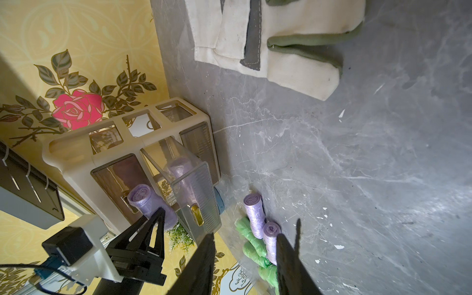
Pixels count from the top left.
the cream organizer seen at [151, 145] fingertip range (millimeters) = 292
